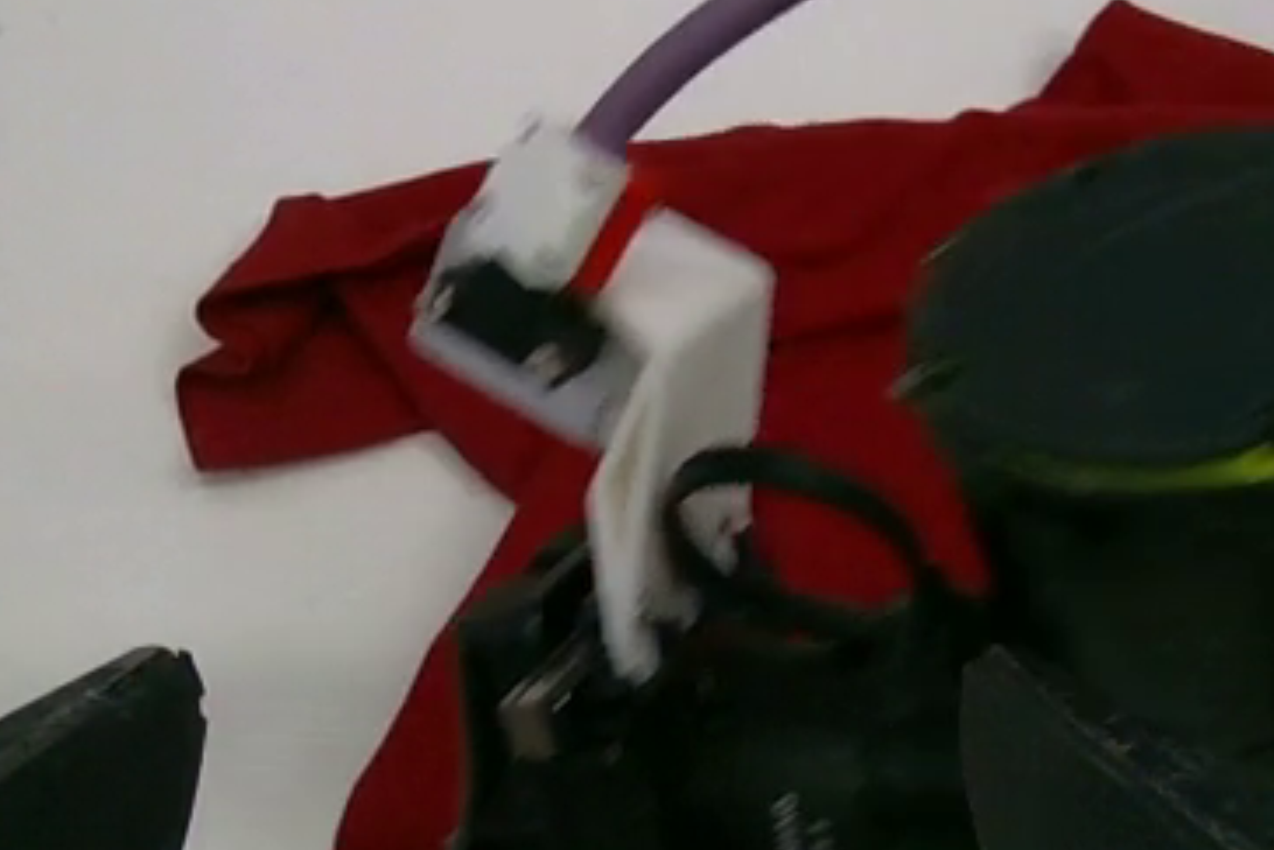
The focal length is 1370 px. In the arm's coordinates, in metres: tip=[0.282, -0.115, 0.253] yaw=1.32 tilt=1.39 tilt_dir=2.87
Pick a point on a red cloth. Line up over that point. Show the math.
Red cloth: at (313, 372)
Going straight down, the gripper lands at: (543, 836)
Gap right in the image ≈ -0.066 m
Gap up in the image ≈ 0.189 m
Image right, in the arm's axes = (cos(yaw), sin(yaw)) = (cos(1.32), sin(1.32)) = (0.248, 0.969)
Image up, in the arm's axes = (-sin(yaw), cos(yaw)) = (-0.969, 0.248)
Move = gap right × image right + gap up × image up = -0.066 × (0.248, 0.969) + 0.189 × (-0.969, 0.248) = (-0.200, -0.017) m
New position = tip + move = (0.282, -0.115) + (-0.200, -0.017) = (0.082, -0.132) m
Length of the move = √((-0.200)² + (-0.017)²) = 0.201 m
Lined up to begin with (within 0.02 m)? 0.201 ≥ 0.02, so no
